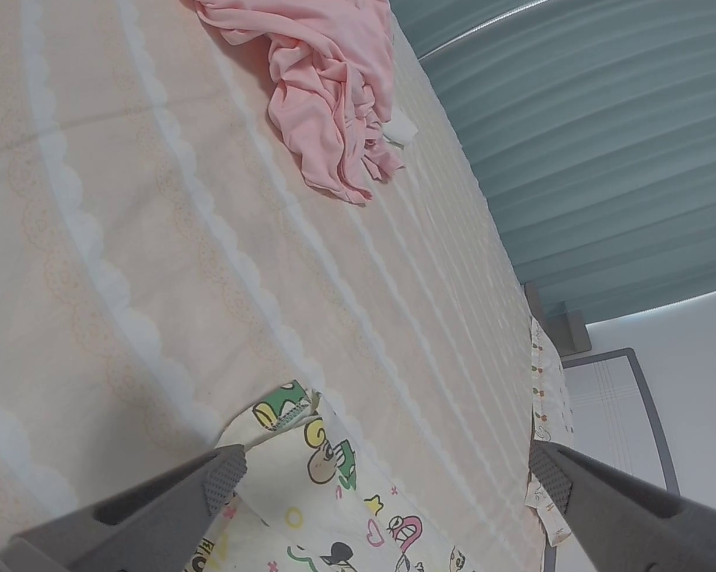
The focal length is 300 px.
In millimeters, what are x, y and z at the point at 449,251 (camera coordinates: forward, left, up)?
(533, -166, 64)

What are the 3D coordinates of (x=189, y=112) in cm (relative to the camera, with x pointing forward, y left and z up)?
(18.5, 12.1, 12.4)

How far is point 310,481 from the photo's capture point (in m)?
0.147

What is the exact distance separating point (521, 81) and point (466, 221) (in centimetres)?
89.9

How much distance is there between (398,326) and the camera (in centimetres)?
31.9

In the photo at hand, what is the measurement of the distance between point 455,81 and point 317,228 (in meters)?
1.341

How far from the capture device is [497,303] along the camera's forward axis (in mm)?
761

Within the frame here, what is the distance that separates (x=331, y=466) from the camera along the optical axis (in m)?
0.161

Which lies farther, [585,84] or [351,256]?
[585,84]

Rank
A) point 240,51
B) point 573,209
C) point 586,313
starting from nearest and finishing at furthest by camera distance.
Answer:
1. point 240,51
2. point 573,209
3. point 586,313

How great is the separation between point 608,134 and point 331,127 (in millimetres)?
1444

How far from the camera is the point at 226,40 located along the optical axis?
0.227 m

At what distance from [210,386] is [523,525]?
74.1 centimetres

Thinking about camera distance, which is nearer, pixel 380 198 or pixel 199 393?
pixel 199 393

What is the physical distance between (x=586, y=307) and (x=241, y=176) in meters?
1.861

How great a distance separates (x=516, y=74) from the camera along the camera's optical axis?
3.442ft

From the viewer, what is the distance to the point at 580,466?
5.7 cm

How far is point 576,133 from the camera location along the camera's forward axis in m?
1.062

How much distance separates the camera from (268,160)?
9.34 inches

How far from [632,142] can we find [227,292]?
5.395 ft

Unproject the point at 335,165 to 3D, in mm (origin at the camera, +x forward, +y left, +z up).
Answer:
(276, 22, 113)

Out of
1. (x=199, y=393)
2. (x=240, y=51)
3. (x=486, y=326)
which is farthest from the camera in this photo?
(x=486, y=326)

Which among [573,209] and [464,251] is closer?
[464,251]
